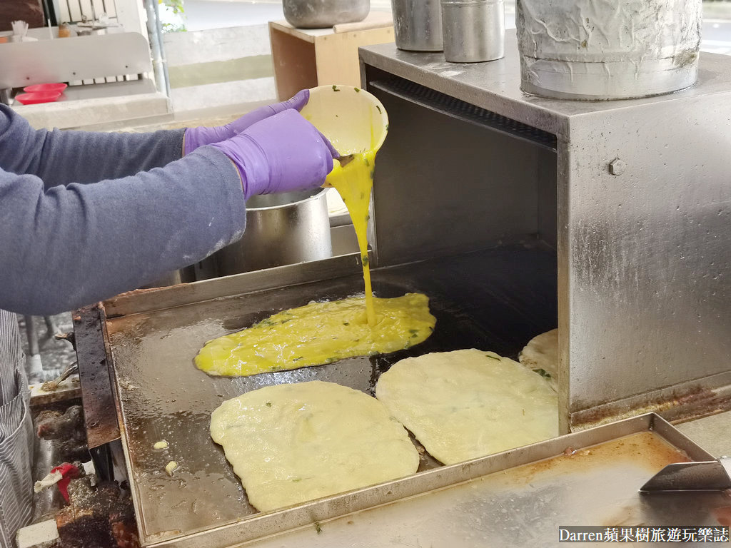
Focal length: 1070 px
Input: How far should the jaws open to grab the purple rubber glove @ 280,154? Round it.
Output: 9 centimetres
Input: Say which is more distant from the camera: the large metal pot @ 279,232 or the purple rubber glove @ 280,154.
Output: The large metal pot
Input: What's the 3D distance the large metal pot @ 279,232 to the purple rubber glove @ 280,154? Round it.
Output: 43 centimetres
